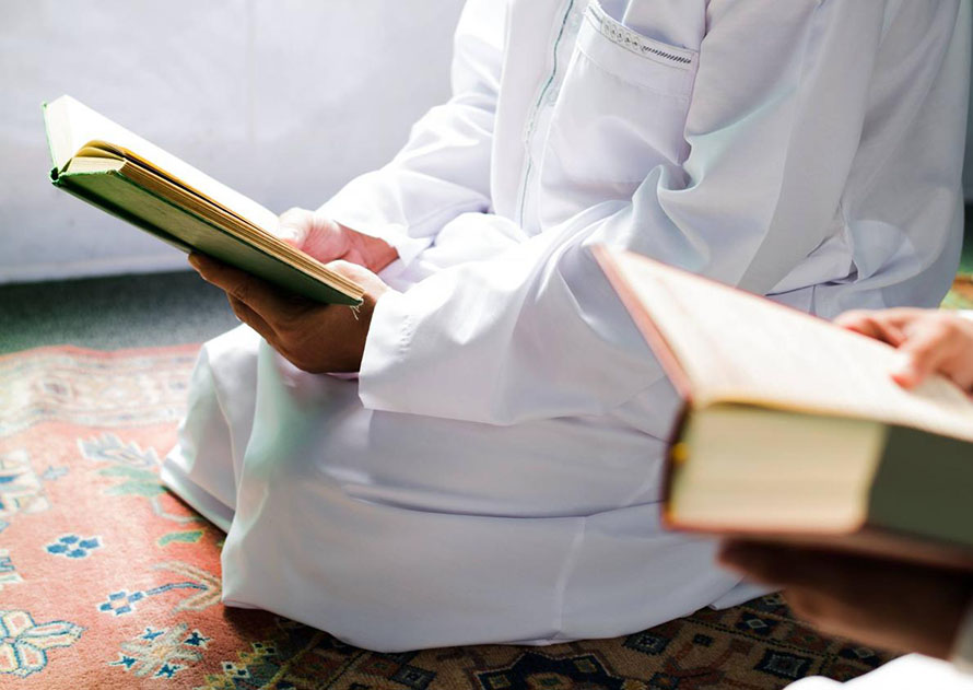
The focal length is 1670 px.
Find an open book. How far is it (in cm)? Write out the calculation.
Pixel: (177, 201)
Edge pixels: (44, 120), (359, 302)
Span in the image = √((359 − 44)² + (302 − 120)²) = 364 px
Real span ≈ 24.1 cm
Depth = focal length × real span ÷ span in the image = 1670 × 24.1 ÷ 364 = 110.6 cm
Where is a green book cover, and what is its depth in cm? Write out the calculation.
Pixel: (186, 226)
Edge pixels: (53, 163), (359, 303)
Span in the image = √((359 − 53)² + (303 − 163)²) = 337 px
Real span ≈ 22.7 cm
Depth = focal length × real span ÷ span in the image = 1670 × 22.7 ÷ 337 = 112.5 cm
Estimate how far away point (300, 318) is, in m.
1.226
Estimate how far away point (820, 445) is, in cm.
70.9
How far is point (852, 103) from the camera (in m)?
1.180
